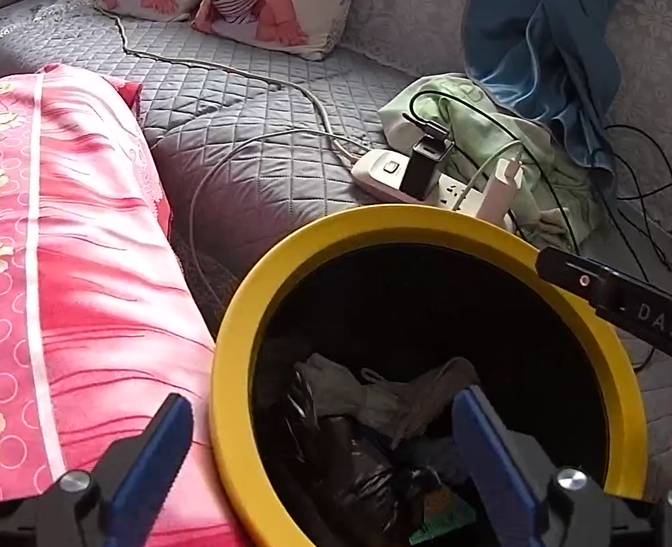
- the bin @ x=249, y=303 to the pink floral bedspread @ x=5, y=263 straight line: 13 centimeters
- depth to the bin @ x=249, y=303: 21 centimeters
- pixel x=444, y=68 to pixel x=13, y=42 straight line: 110 centimeters
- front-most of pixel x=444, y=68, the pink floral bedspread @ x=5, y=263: the pink floral bedspread @ x=5, y=263
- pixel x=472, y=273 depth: 30 centimeters
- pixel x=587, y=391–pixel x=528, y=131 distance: 39 centimeters
